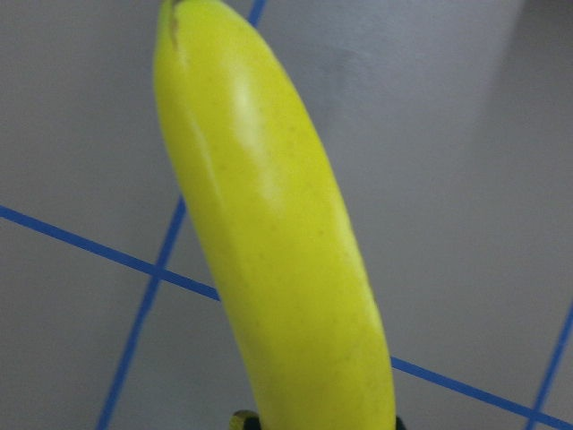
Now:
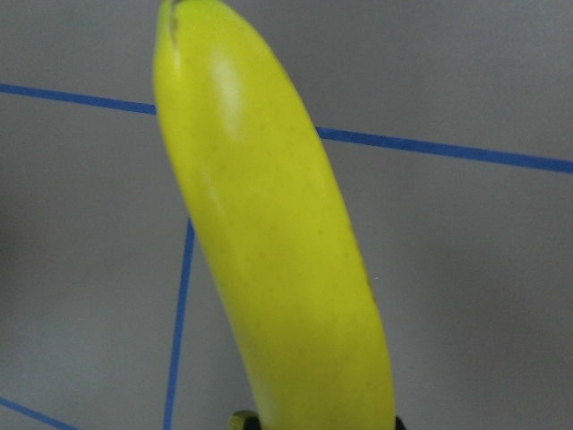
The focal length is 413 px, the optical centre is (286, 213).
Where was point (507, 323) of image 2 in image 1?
[49, 384]
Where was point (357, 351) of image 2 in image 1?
moved
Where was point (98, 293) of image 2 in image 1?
out of view
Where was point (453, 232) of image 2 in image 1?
[17, 296]
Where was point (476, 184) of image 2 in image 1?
[43, 256]
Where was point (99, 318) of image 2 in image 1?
out of view
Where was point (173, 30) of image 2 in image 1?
moved
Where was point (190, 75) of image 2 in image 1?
moved
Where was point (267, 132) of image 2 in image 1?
moved
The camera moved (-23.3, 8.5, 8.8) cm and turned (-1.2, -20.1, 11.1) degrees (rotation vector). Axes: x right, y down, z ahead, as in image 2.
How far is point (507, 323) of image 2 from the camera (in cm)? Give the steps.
Match in image 1: (49, 384)
Lens distortion: small
Corrected for the turn = (49, 384) rotated by (1.2, 20.1, -11.1) degrees = (246, 380)
Shift in x = 246 - 507 = -261 px
Pixels from centre = 246 - 286 = -40 px
Depth = (focal length * move right - pixels from centre * move ahead) / shift = (413 * (-23.3) - (-40) * 8.8) / (-261) = (-9622.9 - (-352)) / (-261) = -9270.9 / (-261) = 35.5 cm
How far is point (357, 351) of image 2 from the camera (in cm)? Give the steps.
Match in image 1: it moved, so can't triangulate
Estimated depth ≈ 9.9 cm
